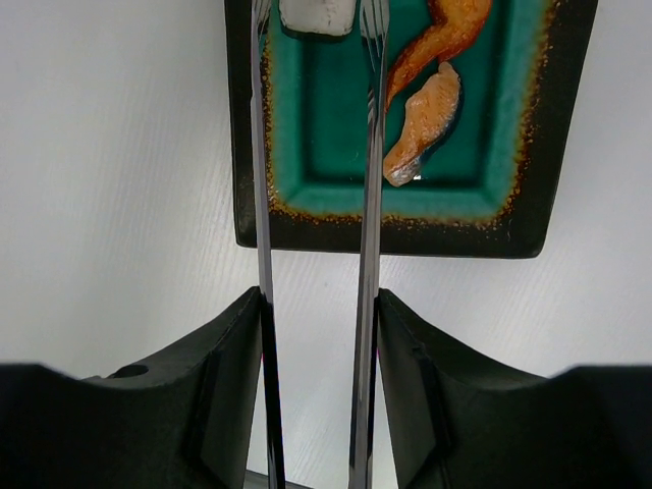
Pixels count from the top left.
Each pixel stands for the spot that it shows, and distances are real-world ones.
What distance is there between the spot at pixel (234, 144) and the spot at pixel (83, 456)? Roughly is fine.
23 centimeters
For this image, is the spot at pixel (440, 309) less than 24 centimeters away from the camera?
no
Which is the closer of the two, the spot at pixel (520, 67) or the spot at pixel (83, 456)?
the spot at pixel (83, 456)
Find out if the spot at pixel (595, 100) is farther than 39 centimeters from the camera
no
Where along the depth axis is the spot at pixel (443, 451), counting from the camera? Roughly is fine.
7 centimeters
